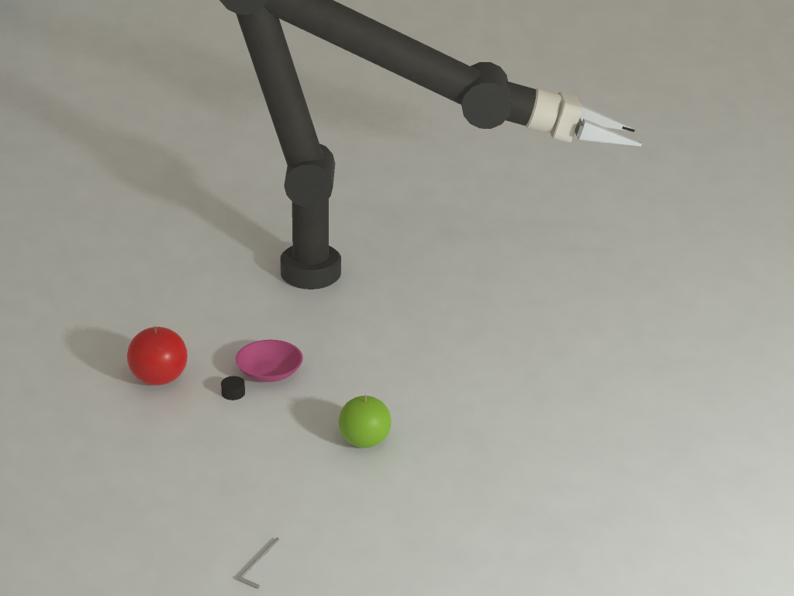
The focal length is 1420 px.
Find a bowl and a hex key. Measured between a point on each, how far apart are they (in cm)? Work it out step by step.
Bowl: at (269, 360), depth ≈ 206.0 cm
Hex key: at (253, 563), depth ≈ 169.4 cm
Gap across the image ≈ 22.6 cm
Depth gap = 206.0 - 169.4 = 36.6 cm
Straight-line distance = √(gap across the image² + depth gap²) = √(22.6² + 36.6²) = 43.0 cm
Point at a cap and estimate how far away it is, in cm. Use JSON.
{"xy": [233, 388], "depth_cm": 197.4}
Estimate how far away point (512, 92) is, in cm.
209.6
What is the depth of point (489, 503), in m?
1.806
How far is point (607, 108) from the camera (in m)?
2.866
